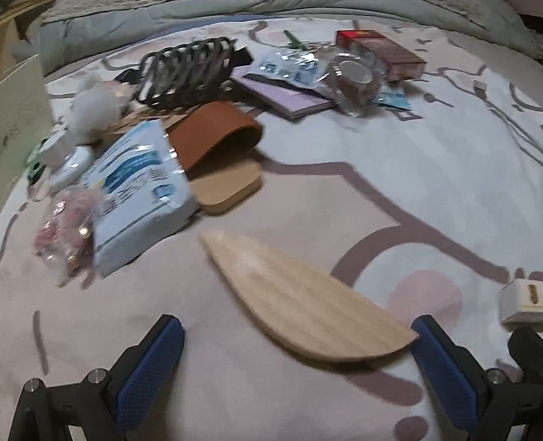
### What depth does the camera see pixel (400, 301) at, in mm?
106 mm

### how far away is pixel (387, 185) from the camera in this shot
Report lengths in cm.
14.9 cm

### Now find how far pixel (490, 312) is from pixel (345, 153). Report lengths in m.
0.128 m

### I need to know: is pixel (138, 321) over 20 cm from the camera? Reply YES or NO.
NO

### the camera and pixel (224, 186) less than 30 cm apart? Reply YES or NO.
YES

